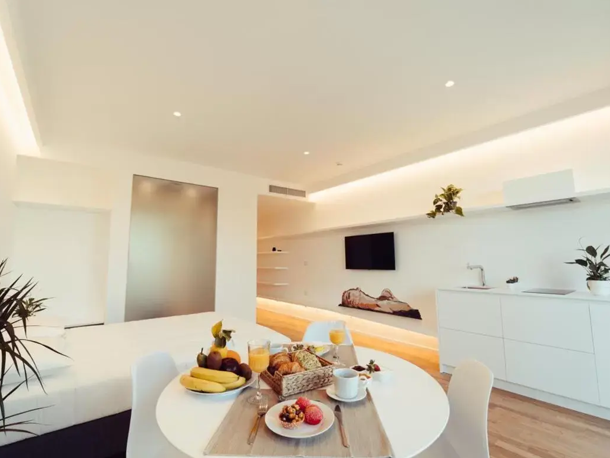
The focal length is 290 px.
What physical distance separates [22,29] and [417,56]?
2.99 meters

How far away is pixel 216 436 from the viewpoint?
0.90m

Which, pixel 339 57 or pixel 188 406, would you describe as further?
pixel 339 57

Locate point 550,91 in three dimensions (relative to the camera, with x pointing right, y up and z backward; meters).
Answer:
(2.44, 1.37, -2.90)

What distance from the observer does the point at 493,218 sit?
12.2ft

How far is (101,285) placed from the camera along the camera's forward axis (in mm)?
4176

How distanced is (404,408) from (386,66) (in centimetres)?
254

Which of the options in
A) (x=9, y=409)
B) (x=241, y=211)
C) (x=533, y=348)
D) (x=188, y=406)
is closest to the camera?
(x=188, y=406)

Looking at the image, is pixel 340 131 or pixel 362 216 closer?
pixel 340 131

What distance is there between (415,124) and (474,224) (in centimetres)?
156

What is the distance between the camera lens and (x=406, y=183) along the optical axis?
480 centimetres

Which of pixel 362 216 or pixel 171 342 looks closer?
pixel 171 342

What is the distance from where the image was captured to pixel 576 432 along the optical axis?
7.48 ft

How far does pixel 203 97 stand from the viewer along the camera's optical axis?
117 inches

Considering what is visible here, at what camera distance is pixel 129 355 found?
2.16 m

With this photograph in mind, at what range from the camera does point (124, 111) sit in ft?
10.6

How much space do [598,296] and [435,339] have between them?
7.45 feet

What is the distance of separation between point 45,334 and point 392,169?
4.60 meters

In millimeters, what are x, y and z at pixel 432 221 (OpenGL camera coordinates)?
(1905, 124, -4370)

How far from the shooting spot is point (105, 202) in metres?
4.18

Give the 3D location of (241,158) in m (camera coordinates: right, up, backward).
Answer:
(-1.03, 1.14, -4.66)

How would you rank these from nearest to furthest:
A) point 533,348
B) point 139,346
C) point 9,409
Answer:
point 9,409 < point 139,346 < point 533,348

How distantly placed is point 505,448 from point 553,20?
3.04 meters
